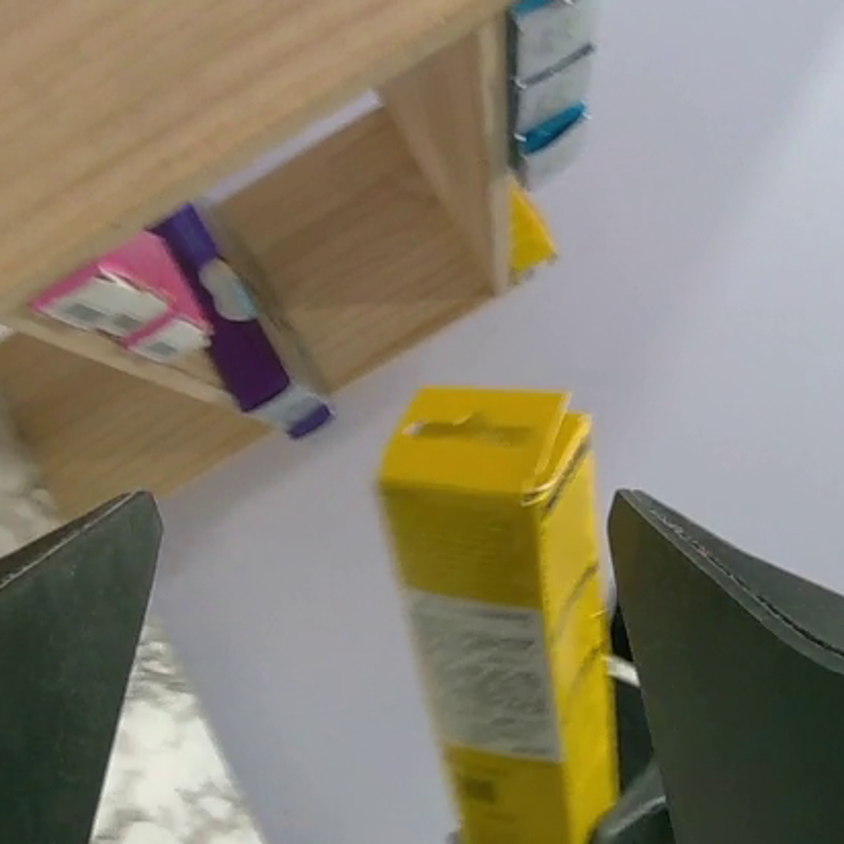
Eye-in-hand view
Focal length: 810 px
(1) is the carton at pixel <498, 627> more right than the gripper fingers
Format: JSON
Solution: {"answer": true}
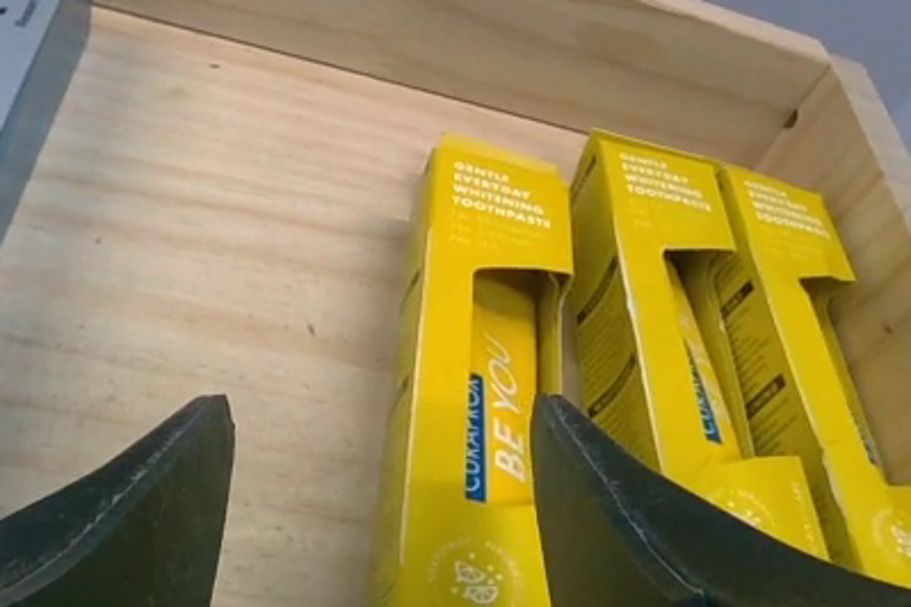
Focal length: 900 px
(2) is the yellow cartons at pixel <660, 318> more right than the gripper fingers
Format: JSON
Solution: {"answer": true}
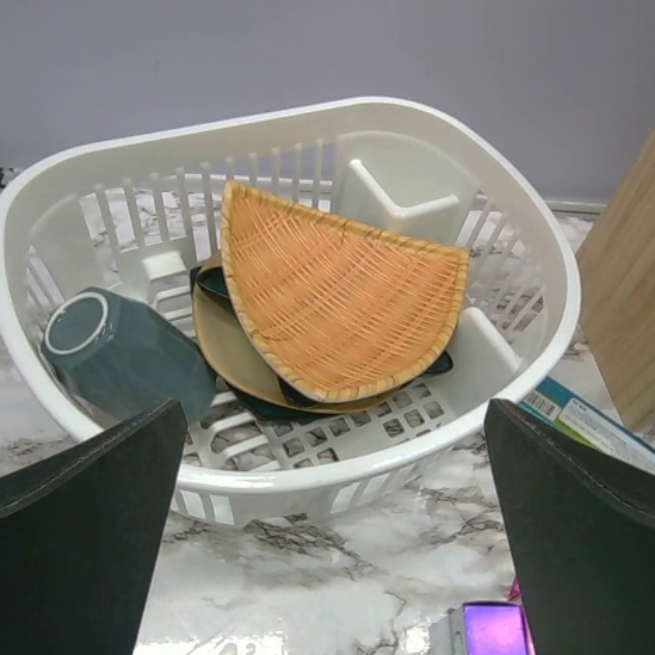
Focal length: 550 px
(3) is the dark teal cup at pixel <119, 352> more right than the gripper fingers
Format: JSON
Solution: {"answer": false}
